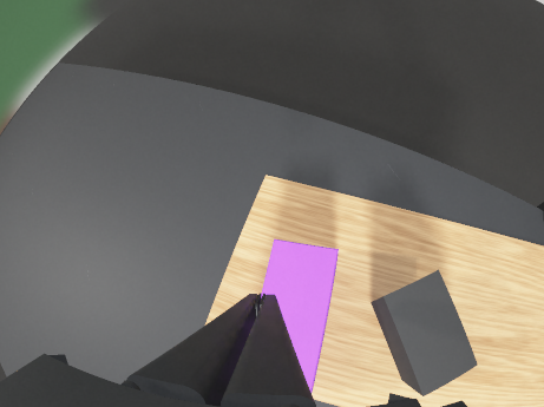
[INFO] the block located at (425, 334) vs the block located at (302, 296) nearest fingers: The block located at (302, 296).
[INFO] lateral correction for the point at (338, 282): 2.4 in right.
[INFO] up/down move to align with the point at (279, 185) (tool frame): 2.8 in up.
